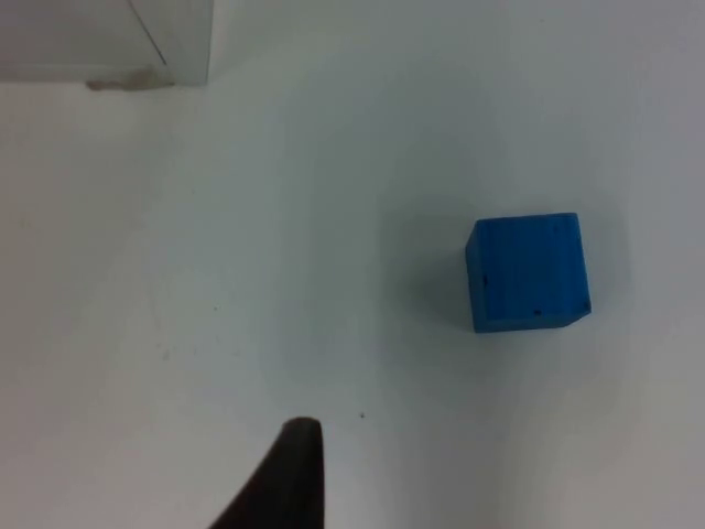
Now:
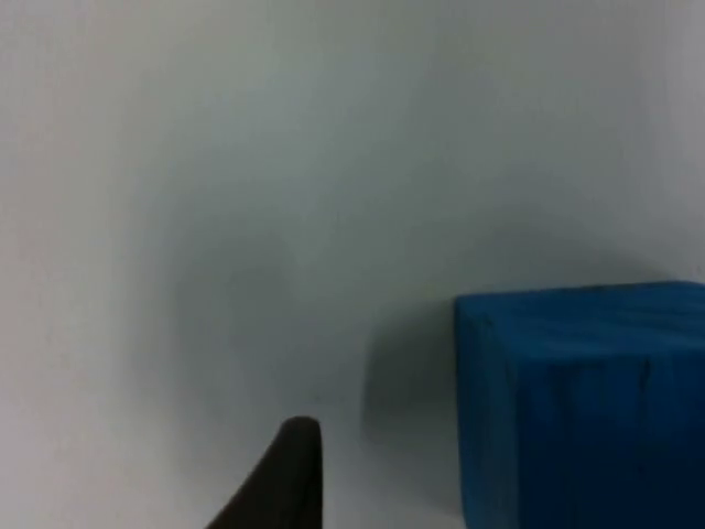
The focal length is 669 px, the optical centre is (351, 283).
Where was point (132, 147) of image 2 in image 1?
[354, 197]
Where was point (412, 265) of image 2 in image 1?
[452, 235]
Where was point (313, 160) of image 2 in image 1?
[416, 200]
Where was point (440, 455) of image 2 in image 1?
[467, 307]
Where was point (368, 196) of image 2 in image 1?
[435, 212]
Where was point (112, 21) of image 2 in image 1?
[349, 159]
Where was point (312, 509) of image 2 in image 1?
on the gripper
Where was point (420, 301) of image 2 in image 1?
[456, 248]
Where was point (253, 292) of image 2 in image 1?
[394, 245]
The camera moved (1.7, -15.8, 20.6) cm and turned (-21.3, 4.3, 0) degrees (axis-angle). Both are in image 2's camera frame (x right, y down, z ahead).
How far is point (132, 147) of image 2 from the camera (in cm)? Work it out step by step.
Match in image 1: (354, 197)
Lens distortion: small
With the camera's turn undone = (354, 197) rotated by (21.3, -4.3, 0) degrees = (300, -83)
Disparity in y = -83 - 147 = -230 px
Pixels from centre = -83 - 283 = -366 px
Depth = (focal length * move down - pixels from centre * move ahead) / disparity = (669 * (-15.8) - (-366) * 20.6) / (-230) = (-10570.2 - (-7539.6)) / (-230) = -3030.6 / (-230) = 13.2 cm
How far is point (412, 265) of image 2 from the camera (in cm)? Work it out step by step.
Match in image 1: (452, 235)
Lens distortion: small
With the camera's turn undone = (452, 235) rotated by (21.3, -4.3, 0) degrees = (408, -33)
Disparity in y = -33 - 265 = -298 px
Pixels from centre = -33 - 283 = -316 px
Depth = (focal length * move down - pixels from centre * move ahead) / disparity = (669 * (-15.8) - (-316) * 20.6) / (-298) = (-10570.2 - (-6509.6)) / (-298) = -4060.6 / (-298) = 13.6 cm
